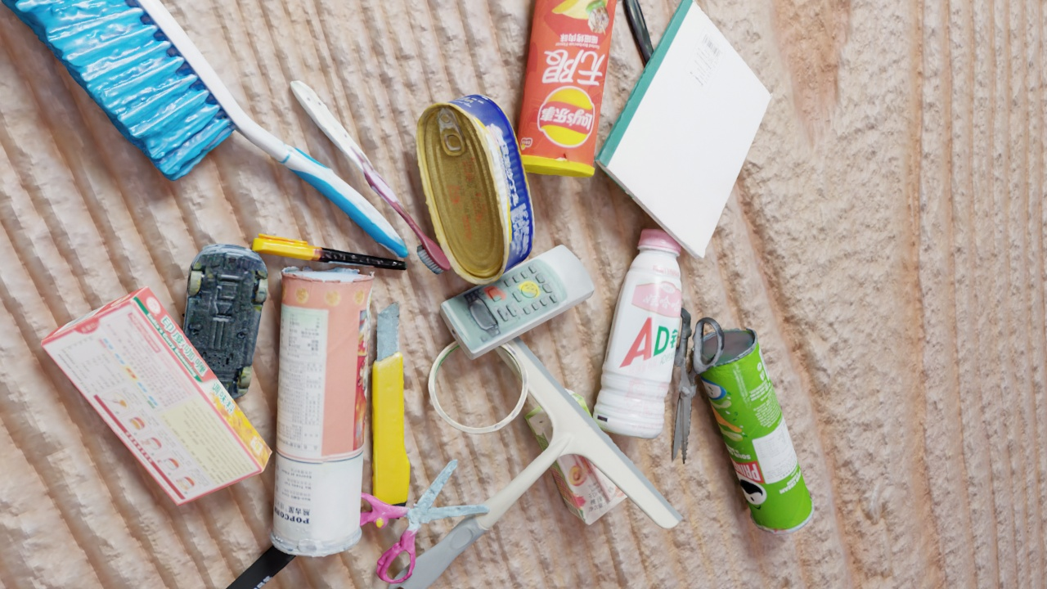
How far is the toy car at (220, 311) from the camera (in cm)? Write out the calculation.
Opposite edges: (258, 253), (230, 395)
Actual span parallel to the image plane ≈ 10.7 cm
Span in the image = √((258 - 230)² + (395 - 253)²) = 145 px
Focal length ≈ 750 px
Distance from the camera = focal length × actual span / span in the image = 750 × 10.7 / 145 = 55.3 cm
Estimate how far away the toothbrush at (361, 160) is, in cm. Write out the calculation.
Opposite edges: (295, 80), (444, 271)
Actual span parallel to the image plane ≈ 19.1 cm
Span in the image = √((444 - 295)² + (271 - 80)²) = 242 px
Distance from the camera = focal length × actual span / span in the image = 750 × 19.1 / 242 = 59.2 cm
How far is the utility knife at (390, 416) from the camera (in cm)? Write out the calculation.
Opposite edges: (386, 307), (392, 504)
Actual span parallel to the image plane ≈ 16.8 cm
Span in the image = √((392 - 386)² + (504 - 307)²) = 197 px
Distance from the camera = focal length × actual span / span in the image = 750 × 16.8 / 197 = 64.0 cm
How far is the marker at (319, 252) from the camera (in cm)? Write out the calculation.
Opposite edges: (252, 242), (407, 266)
Actual span parallel to the image plane ≈ 12.4 cm
Span in the image = √((407 - 252)² + (266 - 242)²) = 157 px
Distance from the camera = focal length × actual span / span in the image = 750 × 12.4 / 157 = 59.2 cm
